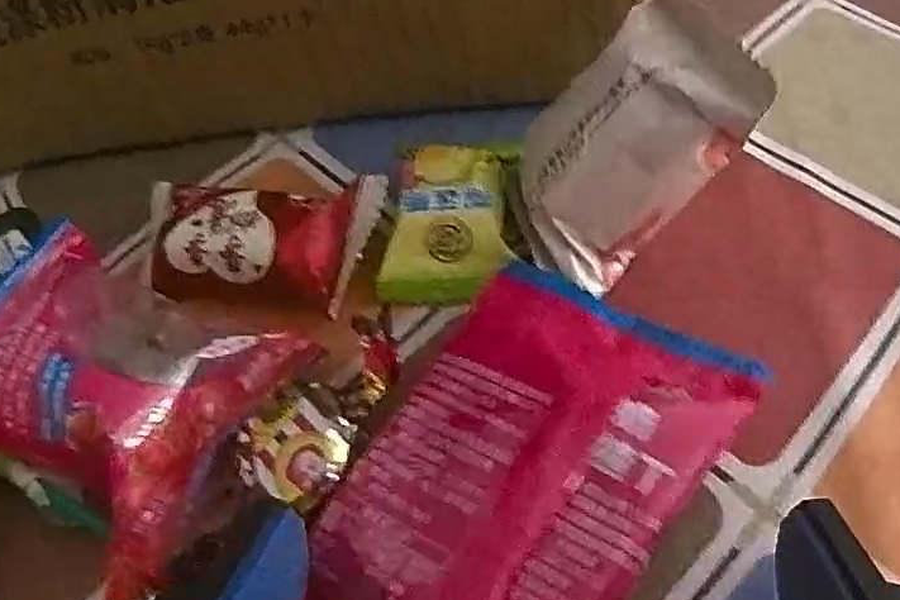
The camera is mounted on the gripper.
What depth does the camera see the pink packet at (inches)? Answer in JSON.
=> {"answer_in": 4.5}
Looking at this photo, what's the depth of the grey pouch (inches)? Answer in JSON.
=> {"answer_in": 5.7}
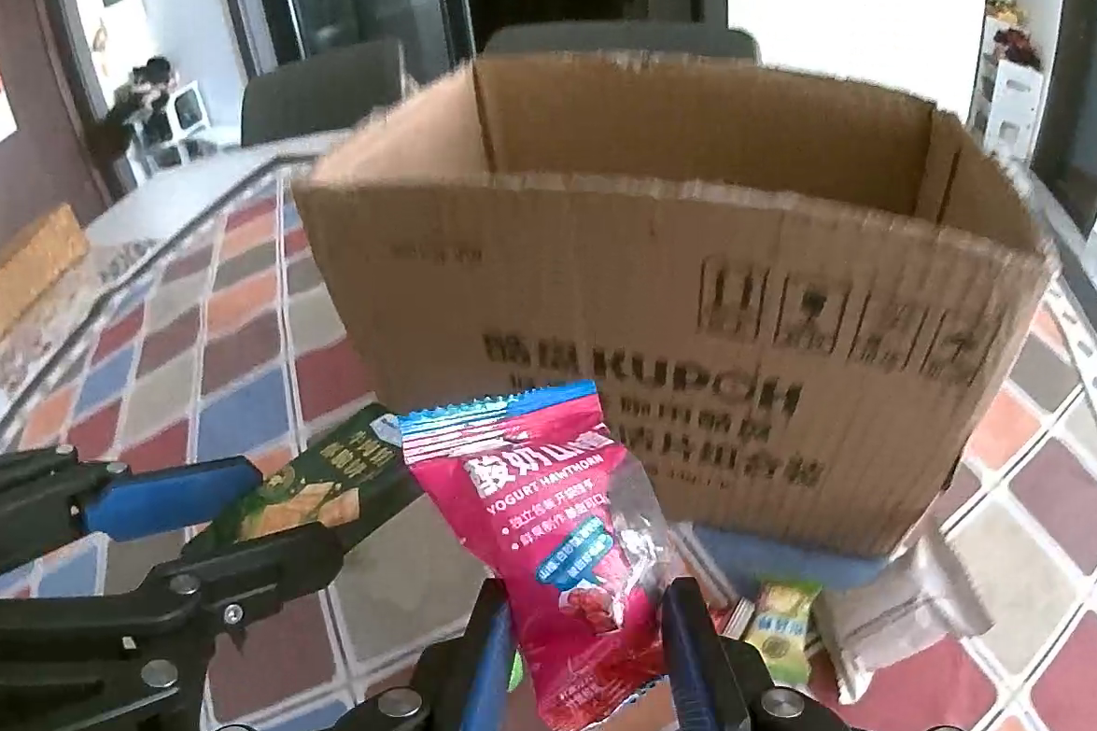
What depth does the camera see the pink yogurt hawthorn bag at (inches)? Answer in JSON.
=> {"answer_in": 4.2}
Looking at this photo, what's the depth of the beige pouch (inches)? Answer in JSON.
=> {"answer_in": 6.6}
